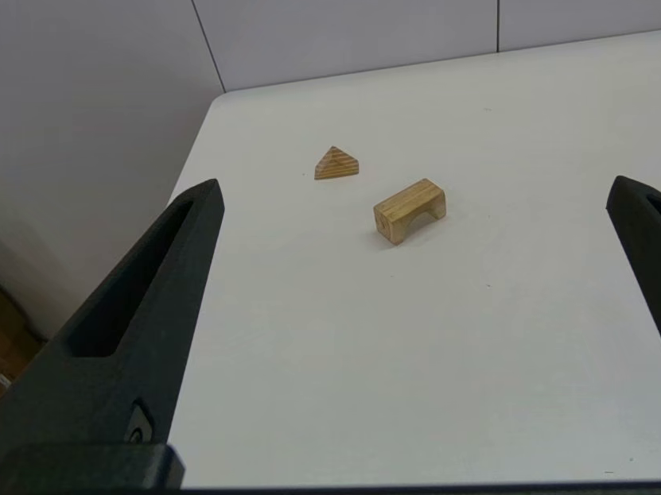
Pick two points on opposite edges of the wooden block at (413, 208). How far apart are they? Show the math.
Actual size: about 6.8 cm
Endpoints: (378, 230), (442, 190)
Apparent size = sqrt((442 - 378)^2 + (230 - 190)^2) = 75 px
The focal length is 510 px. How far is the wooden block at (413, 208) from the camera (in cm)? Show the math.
Depth = focal length * actual size / apparent size = 510 * 6.8 / 75 = 46.2 cm
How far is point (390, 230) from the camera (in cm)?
44.8
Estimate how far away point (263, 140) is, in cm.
61.8
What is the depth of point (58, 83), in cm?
72.3
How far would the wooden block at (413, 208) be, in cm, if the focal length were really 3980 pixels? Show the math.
Depth = focal length * actual size / apparent size = 3980 * 6.8 / 75 = 360.9 cm
